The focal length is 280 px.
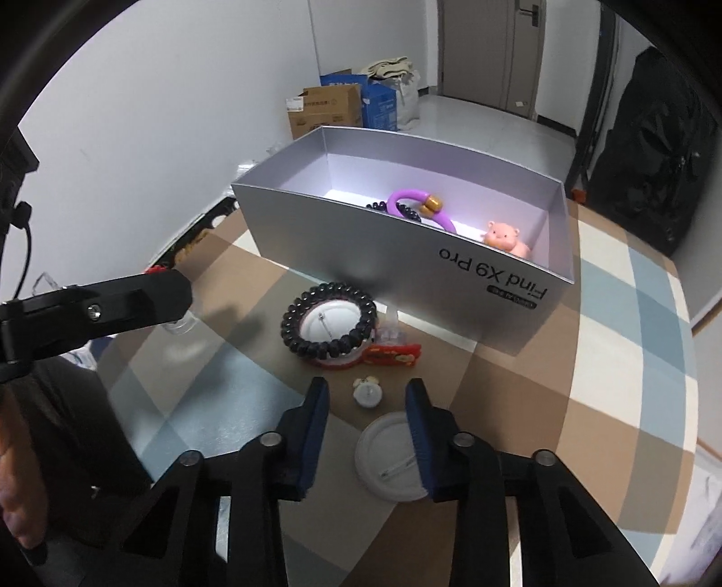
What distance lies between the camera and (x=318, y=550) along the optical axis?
87mm

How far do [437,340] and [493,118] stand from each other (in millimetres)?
2119

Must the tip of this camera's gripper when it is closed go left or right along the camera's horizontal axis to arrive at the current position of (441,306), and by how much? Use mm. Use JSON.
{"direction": "right", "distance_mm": 35}

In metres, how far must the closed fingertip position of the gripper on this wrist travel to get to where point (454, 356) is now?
0.046

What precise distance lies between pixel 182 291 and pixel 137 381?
11.4 cm

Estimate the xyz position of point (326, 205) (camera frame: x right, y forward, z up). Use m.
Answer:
(-0.019, 0.118, 0.049)

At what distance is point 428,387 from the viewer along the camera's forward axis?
0.130 metres

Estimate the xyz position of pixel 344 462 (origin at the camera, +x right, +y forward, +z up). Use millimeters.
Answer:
(-10, 112, -66)

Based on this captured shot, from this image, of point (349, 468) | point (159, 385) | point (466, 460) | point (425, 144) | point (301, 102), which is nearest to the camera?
point (466, 460)

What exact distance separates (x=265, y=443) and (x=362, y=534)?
68 millimetres

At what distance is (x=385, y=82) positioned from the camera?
996 mm

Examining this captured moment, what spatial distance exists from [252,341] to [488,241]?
16.0cm

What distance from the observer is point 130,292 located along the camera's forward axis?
0.214ft

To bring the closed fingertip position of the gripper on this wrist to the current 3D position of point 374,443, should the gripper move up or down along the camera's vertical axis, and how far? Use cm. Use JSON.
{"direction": "down", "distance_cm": 2.1}

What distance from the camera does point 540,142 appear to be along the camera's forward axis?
4.194ft

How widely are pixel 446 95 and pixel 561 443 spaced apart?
2.628 meters

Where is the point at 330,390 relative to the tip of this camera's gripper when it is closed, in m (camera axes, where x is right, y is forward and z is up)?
(-0.020, 0.003, -0.001)

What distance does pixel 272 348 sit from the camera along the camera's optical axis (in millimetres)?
146

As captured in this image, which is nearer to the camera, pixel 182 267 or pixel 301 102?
pixel 182 267

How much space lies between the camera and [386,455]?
0.112 meters

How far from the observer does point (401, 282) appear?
13.5cm

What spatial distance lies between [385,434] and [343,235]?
94 mm

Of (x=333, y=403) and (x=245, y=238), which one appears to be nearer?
(x=333, y=403)

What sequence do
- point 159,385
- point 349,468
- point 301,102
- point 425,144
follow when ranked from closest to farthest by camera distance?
point 349,468
point 159,385
point 425,144
point 301,102

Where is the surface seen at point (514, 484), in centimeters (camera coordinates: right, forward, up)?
(4.1, 5.9, -4.8)

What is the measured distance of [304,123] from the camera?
877 millimetres
